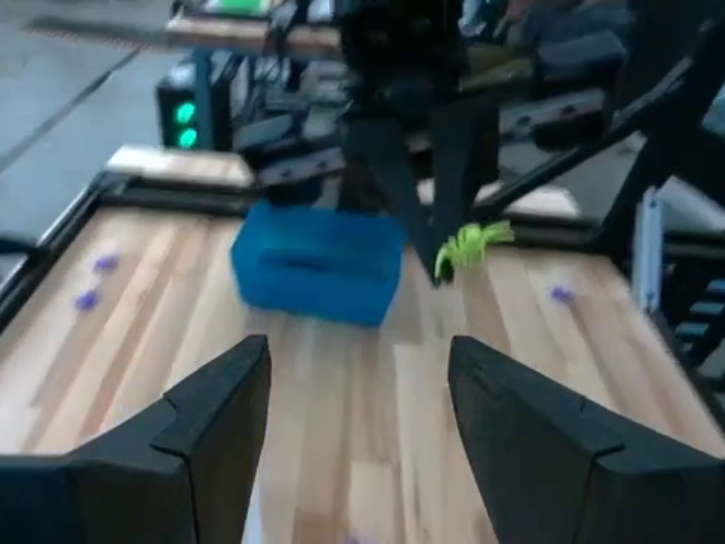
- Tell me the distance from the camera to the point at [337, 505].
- Approximately 15.3 inches.
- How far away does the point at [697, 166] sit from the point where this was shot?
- Somewhere near 104.6 inches.
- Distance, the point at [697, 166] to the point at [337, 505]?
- About 115.9 inches, straight-line.
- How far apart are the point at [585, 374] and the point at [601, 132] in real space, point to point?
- It comes to 14.0 inches.
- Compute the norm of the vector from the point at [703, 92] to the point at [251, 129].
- ~22.1 inches
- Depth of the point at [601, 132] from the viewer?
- It's about 10.0 inches away.
